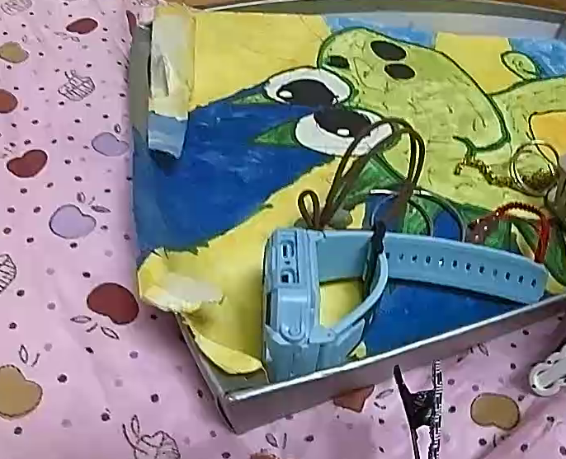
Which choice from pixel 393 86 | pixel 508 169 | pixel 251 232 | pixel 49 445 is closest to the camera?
pixel 49 445

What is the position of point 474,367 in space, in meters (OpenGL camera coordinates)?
(0.076, -0.055, -0.187)

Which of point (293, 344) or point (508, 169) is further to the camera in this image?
point (508, 169)

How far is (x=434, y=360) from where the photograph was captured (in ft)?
0.596

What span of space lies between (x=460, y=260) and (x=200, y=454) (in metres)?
0.127

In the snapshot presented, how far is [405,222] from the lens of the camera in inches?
9.26

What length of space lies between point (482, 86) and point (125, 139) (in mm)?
228

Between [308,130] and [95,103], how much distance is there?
0.118 m

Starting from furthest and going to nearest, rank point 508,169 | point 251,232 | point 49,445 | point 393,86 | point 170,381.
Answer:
1. point 393,86
2. point 508,169
3. point 251,232
4. point 170,381
5. point 49,445

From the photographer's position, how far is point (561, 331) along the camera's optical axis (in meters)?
0.191

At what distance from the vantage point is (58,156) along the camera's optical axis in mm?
222

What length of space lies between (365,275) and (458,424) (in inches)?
2.72

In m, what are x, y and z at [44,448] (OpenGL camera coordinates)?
(-0.075, -0.058, -0.130)

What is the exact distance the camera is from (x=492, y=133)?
0.287 m

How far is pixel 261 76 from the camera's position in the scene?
0.309 m

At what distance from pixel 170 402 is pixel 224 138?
0.153m

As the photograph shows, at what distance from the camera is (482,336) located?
0.576ft

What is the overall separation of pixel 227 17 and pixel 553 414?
0.941ft

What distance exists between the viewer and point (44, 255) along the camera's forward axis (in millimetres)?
186

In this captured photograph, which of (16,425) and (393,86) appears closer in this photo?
(16,425)

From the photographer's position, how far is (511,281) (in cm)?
19.6

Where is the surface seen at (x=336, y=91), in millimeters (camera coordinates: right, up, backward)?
(28, 85, -304)

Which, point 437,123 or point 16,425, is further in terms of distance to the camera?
point 437,123
